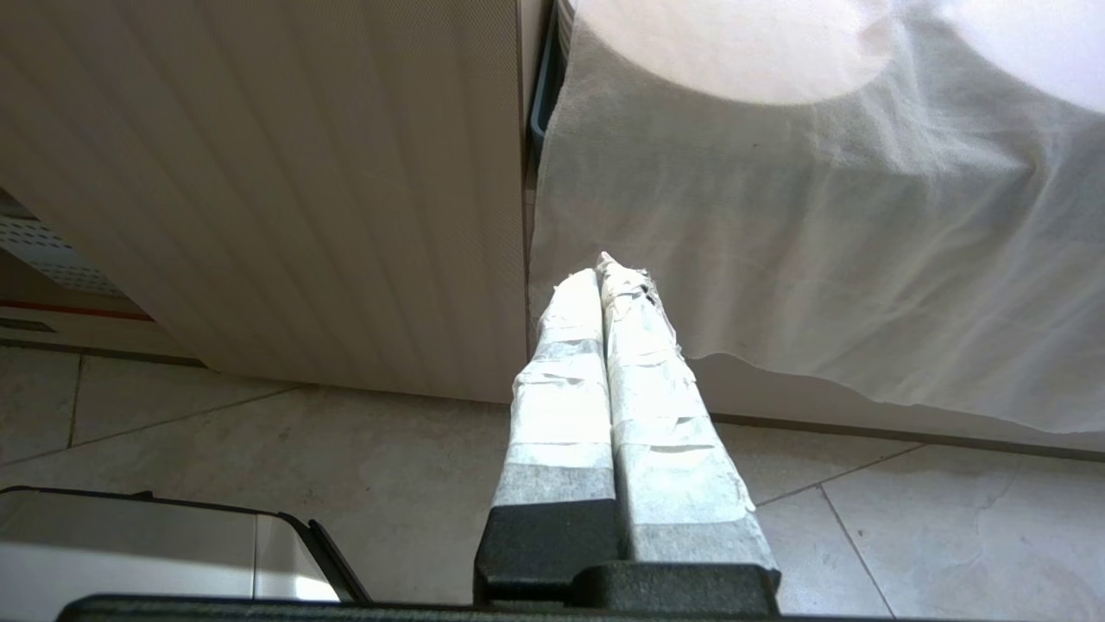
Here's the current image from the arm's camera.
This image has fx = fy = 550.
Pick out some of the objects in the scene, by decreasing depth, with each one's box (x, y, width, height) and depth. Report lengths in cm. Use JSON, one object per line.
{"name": "white perforated basket", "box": [0, 215, 125, 82], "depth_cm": 61.4}
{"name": "beige fabric panel", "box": [0, 0, 526, 401], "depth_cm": 38.6}
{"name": "dark plastic tray", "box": [529, 6, 37, 157], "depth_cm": 38.0}
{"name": "white cloth", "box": [530, 0, 575, 432], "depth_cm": 35.6}

